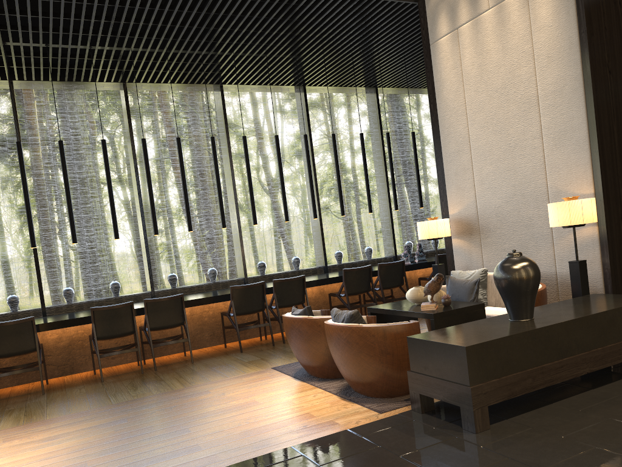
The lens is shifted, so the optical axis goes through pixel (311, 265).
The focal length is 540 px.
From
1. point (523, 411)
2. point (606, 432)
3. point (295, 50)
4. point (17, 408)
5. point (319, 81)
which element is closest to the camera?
point (606, 432)

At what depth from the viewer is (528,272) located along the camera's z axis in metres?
3.62

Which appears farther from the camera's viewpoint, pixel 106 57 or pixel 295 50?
pixel 295 50

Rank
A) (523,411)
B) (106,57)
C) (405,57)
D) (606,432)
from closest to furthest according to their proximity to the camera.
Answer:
1. (606,432)
2. (523,411)
3. (106,57)
4. (405,57)

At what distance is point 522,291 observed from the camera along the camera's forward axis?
364 centimetres

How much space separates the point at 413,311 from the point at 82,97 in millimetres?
5935

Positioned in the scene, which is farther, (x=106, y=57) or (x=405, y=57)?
(x=405, y=57)

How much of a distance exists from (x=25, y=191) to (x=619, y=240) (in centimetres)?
635

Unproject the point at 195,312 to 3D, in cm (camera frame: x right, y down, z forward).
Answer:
(-155, 64, 722)

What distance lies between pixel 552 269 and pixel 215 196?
5306mm

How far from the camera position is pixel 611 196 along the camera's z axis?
4.71 meters

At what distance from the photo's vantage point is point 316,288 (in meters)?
8.02

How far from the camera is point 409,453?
9.80ft

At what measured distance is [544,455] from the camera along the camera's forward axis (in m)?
2.77

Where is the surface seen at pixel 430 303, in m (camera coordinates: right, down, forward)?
(1.06, 0.33, 4.76)

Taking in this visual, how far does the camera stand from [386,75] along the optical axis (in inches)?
365

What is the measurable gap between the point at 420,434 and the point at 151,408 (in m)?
2.42

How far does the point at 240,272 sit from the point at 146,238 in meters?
1.60

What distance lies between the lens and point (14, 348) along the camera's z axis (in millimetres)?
5630

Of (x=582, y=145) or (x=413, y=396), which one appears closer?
(x=413, y=396)

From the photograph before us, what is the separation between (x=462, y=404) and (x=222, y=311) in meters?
4.36

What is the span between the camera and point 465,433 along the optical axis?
3181mm

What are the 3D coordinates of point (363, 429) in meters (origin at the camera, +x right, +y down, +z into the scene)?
(0.34, 1.05, 3.45)
